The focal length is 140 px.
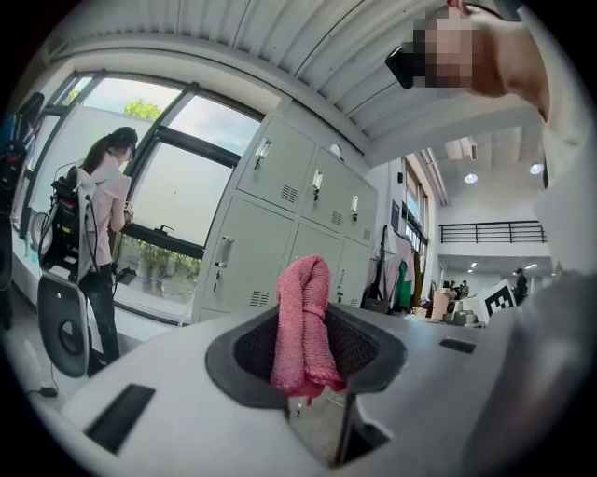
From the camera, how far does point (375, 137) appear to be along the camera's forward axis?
146.6cm

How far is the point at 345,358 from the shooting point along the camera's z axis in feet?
0.244

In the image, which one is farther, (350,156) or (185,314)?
(350,156)

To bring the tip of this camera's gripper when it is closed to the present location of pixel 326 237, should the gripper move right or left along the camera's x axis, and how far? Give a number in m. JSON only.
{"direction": "right", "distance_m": 0.124}

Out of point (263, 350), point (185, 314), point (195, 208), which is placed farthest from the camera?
point (195, 208)

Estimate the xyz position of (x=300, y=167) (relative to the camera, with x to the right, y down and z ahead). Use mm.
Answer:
(1, -330, 625)

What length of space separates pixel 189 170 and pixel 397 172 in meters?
3.077

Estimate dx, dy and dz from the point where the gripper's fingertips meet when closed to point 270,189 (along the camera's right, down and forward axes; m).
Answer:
(-0.133, -0.246, 0.439)

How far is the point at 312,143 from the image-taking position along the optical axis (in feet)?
2.169

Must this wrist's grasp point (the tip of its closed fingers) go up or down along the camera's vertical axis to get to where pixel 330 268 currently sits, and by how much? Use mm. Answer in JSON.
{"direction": "down", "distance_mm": 113}

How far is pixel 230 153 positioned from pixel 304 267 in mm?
1374

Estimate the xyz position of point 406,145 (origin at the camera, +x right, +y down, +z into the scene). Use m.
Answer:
(1.174, -1.016, 1.182)

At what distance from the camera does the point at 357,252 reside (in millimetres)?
820

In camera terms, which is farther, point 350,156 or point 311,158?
point 350,156

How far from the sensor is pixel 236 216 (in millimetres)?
483

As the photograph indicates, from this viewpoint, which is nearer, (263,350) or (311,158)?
(263,350)

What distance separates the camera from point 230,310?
0.460 metres

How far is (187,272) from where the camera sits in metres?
0.938

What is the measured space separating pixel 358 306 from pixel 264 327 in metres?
0.950

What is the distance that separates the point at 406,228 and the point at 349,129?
8.920ft

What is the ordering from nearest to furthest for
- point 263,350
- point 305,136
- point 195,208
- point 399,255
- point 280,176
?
point 263,350, point 280,176, point 305,136, point 195,208, point 399,255

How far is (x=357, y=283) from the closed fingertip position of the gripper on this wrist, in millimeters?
831

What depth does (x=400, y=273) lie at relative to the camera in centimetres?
129.4

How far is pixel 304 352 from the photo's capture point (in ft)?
0.252

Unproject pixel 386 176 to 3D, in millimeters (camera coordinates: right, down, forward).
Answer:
(1368, -962, 1936)

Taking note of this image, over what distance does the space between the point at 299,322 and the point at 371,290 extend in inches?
58.30

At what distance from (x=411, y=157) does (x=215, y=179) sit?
4792 mm
